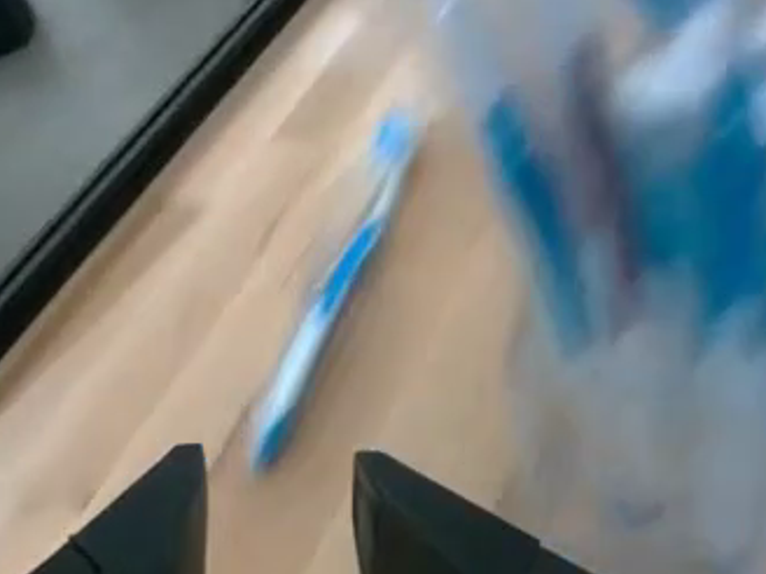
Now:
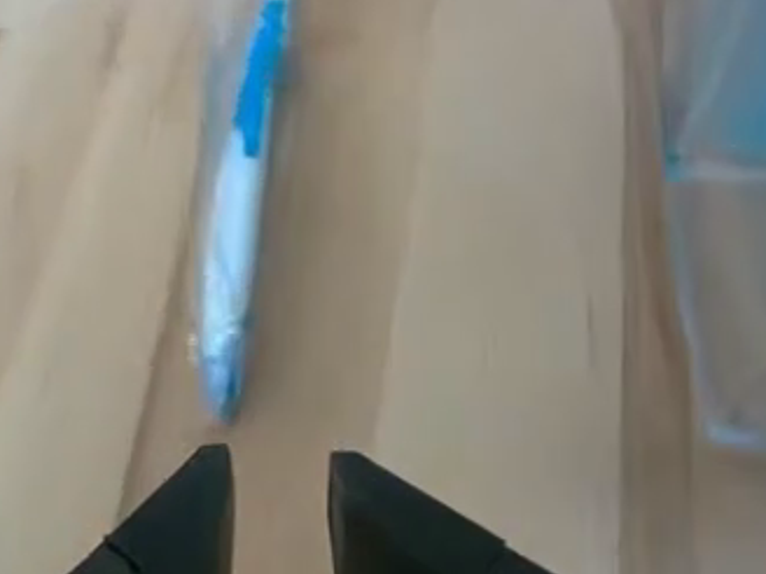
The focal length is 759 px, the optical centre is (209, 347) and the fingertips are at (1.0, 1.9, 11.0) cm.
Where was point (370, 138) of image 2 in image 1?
[402, 325]
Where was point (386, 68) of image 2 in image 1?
[427, 284]
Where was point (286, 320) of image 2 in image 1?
[320, 419]
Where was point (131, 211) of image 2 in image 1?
[247, 340]
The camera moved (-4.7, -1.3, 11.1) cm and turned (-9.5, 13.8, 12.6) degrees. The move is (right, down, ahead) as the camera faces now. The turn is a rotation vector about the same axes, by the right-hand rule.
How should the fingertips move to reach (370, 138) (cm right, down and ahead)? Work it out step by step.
In image 1: (402, 325)
Lens distortion: small
Without the rotation = (402, 325) rotated by (9.5, -13.8, -12.6) degrees = (195, 179)
Parallax in x = 195 − 370 = -175 px
Pixels from centre = 195 − 209 = -14 px
Depth = (focal length × move right − pixels from centre × move ahead) / parallax = (759 × (-4.7) − (-14) × 11.1) / (-175) = (-3567.3 − (-155.4)) / (-175) = -3411.9 / (-175) = 19.5 cm
Right of the camera = (x − centre x) × depth / focal length = (370 − 209) × 19.5 / 759 = 4.1 cm
Down from the camera = (y − centre y) × depth / focal length = (138 − 347) × 19.5 / 759 = -5.4 cm
Offset = (right, down, depth) − fingertips = (4.1, -5.4, 19.5) − (1.0, 1.9, 11.0) = (3.1, -7.3, 8.5) cm
Would closing now pinch that exact spot? no
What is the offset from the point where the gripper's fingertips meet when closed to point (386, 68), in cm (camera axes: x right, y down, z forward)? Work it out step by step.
In image 1: (427, 284)
Lens distortion: small
Without the rotation = (427, 284) rotated by (9.5, -13.8, -12.6) degrees = (211, 133)
Parallax in x = 211 − 386 = -175 px
Pixels from centre = 211 − 209 = 2 px
Depth = (focal length × move right − pixels from centre × move ahead) / parallax = (759 × (-4.7) − 2 × 11.1) / (-175) = (-3567.3 − 22.2) / (-175) = -3589.5 / (-175) = 20.5 cm
Right of the camera = (x − centre x) × depth / focal length = (386 − 209) × 20.5 / 759 = 4.8 cm
Down from the camera = (y − centre y) × depth / focal length = (68 − 347) × 20.5 / 759 = -7.5 cm
Offset = (right, down, depth) − fingertips = (4.8, -7.5, 20.5) − (1.0, 1.9, 11.0) = (3.8, -9.4, 9.5) cm
Would closing now pinch that exact spot? no
